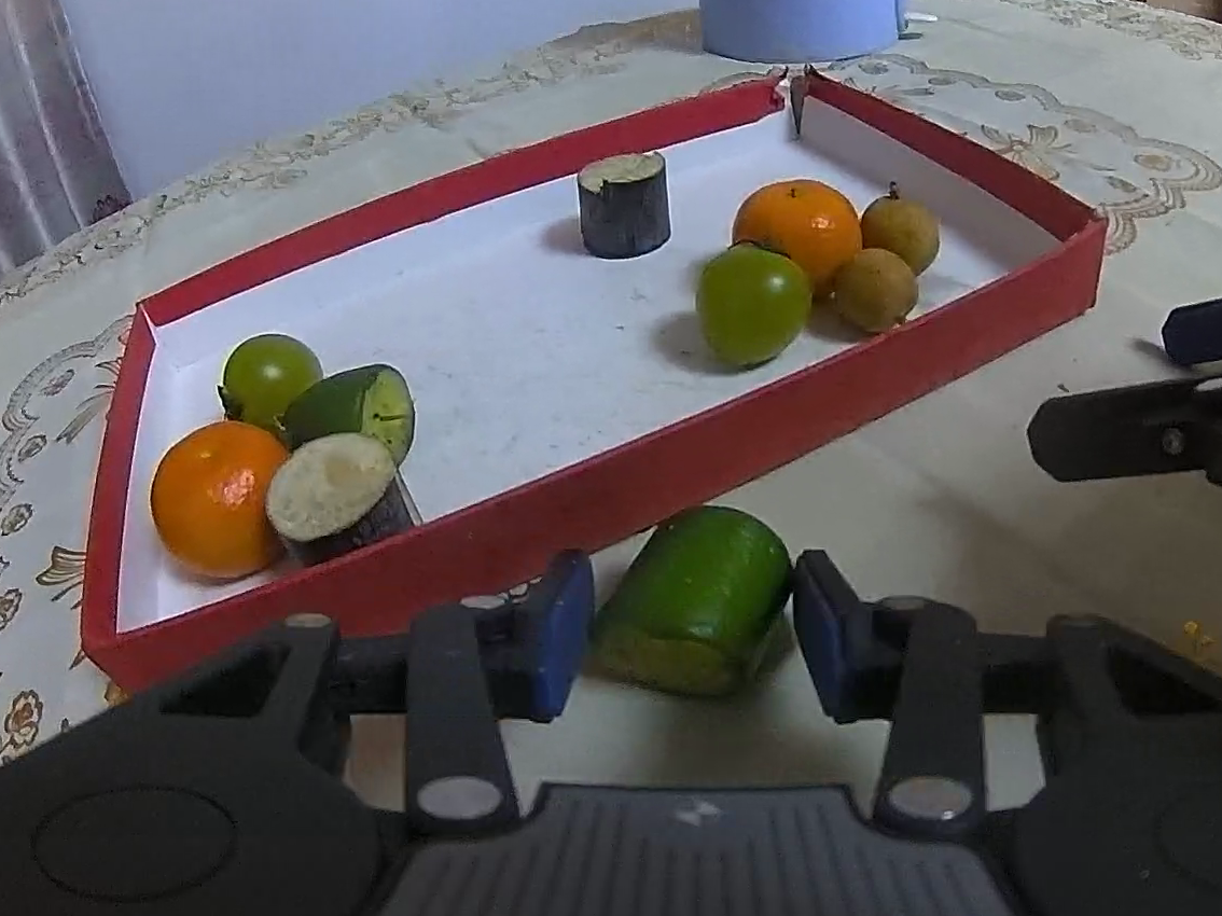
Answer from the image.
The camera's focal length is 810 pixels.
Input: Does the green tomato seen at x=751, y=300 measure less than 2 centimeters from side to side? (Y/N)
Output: N
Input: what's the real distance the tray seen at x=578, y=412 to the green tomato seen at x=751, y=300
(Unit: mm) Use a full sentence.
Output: Measured point to point, the tray seen at x=578, y=412 and the green tomato seen at x=751, y=300 are 59 millimeters apart.
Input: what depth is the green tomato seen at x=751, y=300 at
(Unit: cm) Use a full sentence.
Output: The distance from the camera to the green tomato seen at x=751, y=300 is 22.6 centimeters.
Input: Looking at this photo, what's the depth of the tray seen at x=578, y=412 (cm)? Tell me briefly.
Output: The depth of the tray seen at x=578, y=412 is 23.0 centimeters.
